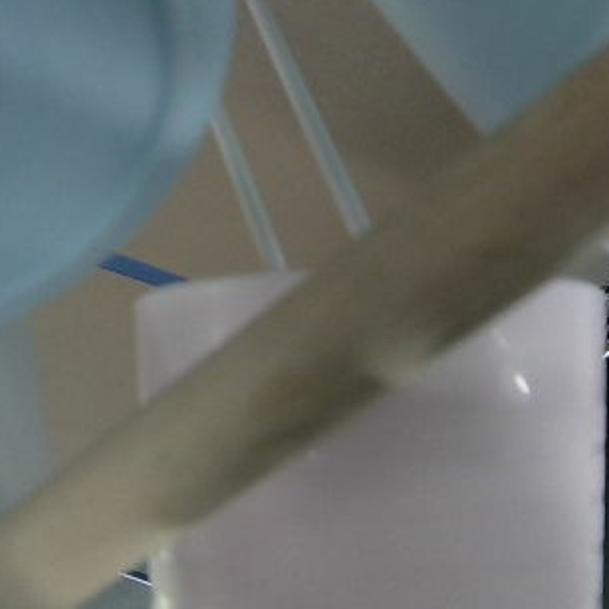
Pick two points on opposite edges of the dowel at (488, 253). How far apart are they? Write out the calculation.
Physical size ≈ 1.2 cm
Edge pixels: (431, 180), (521, 296)
Size in the image = sqrt((521 - 431)^2 + (296 - 180)^2) = 147 px
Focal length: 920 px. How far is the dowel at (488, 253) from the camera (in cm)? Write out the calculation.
Distance = focal length * physical size / size in the image = 920 * 1.2 / 147 = 7.5 cm
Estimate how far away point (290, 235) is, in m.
0.37
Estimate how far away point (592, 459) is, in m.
0.12
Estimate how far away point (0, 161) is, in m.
0.07
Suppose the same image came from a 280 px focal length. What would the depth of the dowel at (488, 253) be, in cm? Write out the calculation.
Distance = focal length * physical size / size in the image = 280 * 1.2 / 147 = 2.3 cm
